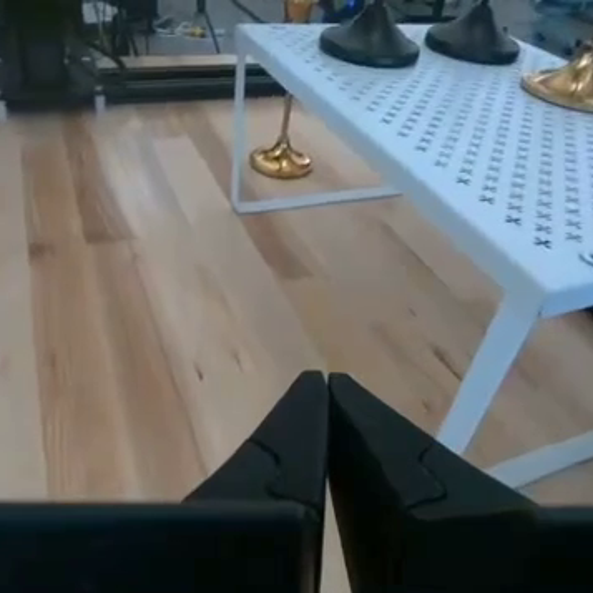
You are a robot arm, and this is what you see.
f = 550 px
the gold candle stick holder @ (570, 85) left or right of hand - right
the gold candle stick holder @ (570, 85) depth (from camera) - 32 centimeters
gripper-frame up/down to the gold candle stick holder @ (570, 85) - up by 6 centimeters
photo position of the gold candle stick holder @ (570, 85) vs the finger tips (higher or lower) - higher
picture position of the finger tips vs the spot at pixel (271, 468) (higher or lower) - higher
